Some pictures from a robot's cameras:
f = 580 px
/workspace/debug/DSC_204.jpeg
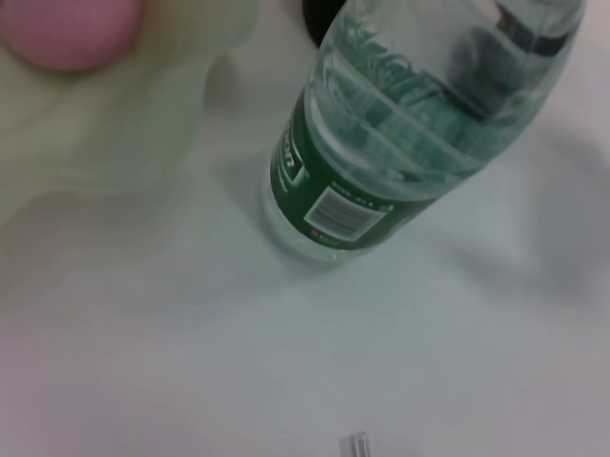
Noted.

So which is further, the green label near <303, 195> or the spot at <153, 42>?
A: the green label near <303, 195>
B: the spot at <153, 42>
B

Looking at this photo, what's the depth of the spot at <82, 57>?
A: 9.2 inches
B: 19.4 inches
A

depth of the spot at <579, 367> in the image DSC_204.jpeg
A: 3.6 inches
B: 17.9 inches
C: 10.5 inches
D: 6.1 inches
C

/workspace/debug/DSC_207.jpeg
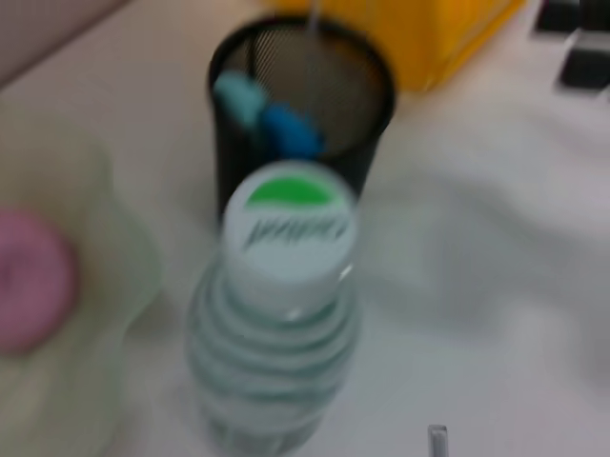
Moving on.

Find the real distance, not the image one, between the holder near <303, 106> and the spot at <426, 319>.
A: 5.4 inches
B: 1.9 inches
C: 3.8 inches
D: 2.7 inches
A

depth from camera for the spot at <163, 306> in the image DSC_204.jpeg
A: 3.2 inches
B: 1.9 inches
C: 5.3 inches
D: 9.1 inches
D

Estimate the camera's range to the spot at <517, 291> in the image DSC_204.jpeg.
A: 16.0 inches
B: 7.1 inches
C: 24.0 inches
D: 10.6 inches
D

